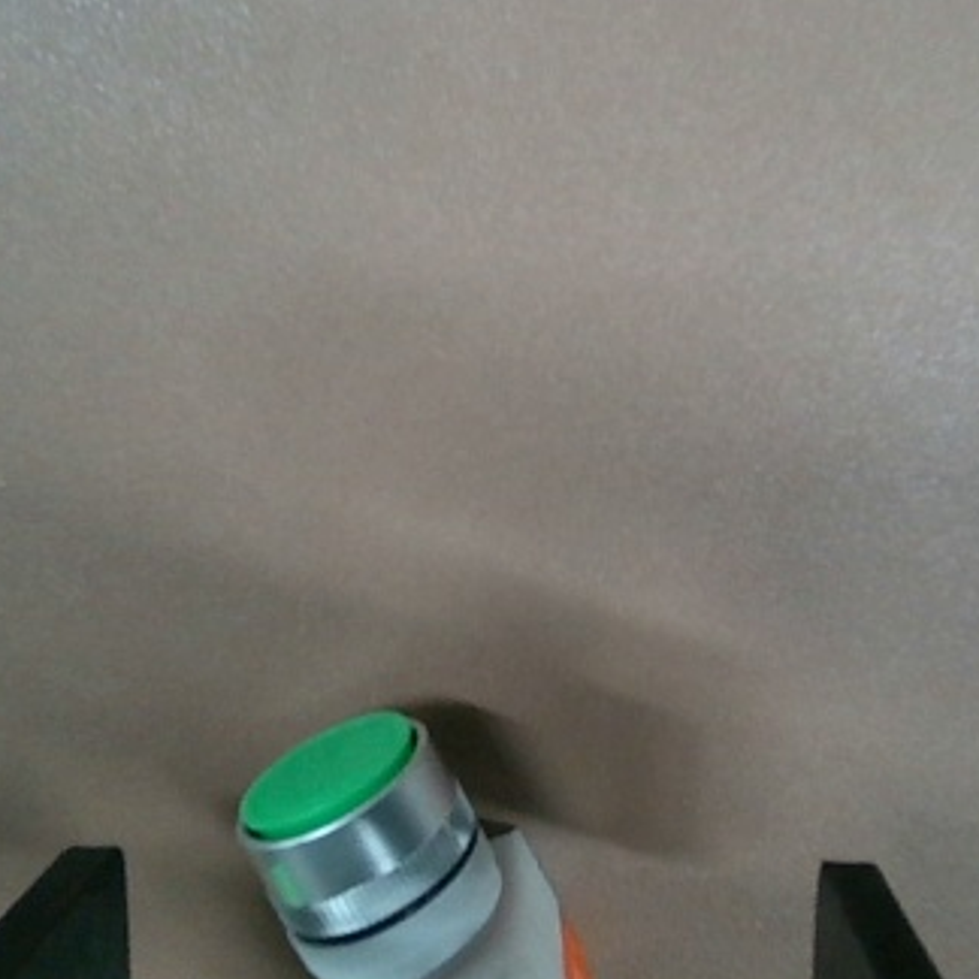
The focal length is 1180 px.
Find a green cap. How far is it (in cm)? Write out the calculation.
Location: (345, 762)
Edge pixels: (244, 826), (413, 725)
Size in the image = sqrt((413 - 244)^2 + (826 - 725)^2) = 197 px
Actual size ≈ 2.4 cm
Depth = focal length * actual size / size in the image = 1180 * 2.4 / 197 = 14.4 cm
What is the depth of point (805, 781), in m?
0.170
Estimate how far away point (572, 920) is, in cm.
17.5
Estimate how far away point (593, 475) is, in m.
0.158
